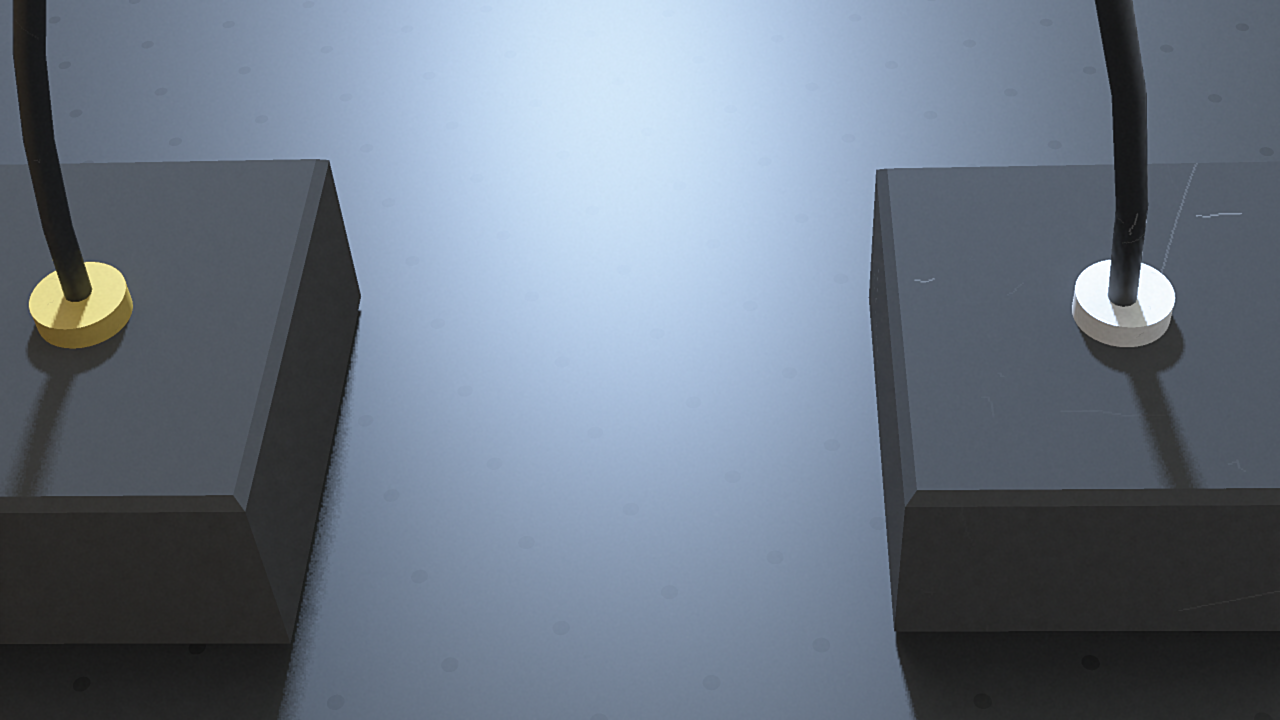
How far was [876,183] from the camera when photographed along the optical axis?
353mm

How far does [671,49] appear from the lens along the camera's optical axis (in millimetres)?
447

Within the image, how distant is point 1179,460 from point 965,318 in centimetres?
4.7

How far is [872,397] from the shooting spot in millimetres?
363

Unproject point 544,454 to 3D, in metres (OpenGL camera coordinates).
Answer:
(-0.019, -0.019, -0.357)

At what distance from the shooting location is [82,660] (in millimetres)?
328

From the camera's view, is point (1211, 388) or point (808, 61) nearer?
point (1211, 388)

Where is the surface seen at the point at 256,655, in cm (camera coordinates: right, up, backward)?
(-7.1, -5.5, -32.7)

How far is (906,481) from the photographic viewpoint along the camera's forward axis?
0.977 feet

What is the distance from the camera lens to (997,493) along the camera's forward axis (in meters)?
0.294

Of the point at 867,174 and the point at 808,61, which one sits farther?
the point at 808,61

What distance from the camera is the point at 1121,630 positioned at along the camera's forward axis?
318mm

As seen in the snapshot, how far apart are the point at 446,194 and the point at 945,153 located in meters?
0.117

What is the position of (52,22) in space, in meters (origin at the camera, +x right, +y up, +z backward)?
(-0.156, 0.089, -0.469)

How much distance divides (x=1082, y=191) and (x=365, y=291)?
0.156 m

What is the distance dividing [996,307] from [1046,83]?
0.414 ft

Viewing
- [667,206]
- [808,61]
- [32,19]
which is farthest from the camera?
[808,61]

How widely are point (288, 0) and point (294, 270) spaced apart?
0.519 ft

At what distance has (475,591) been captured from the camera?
1.097ft

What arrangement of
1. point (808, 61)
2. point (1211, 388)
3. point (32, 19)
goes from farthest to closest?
point (808, 61)
point (1211, 388)
point (32, 19)

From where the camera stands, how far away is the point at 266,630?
32.3 centimetres

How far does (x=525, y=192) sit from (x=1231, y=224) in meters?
0.159

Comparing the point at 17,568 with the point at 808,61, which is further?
the point at 808,61
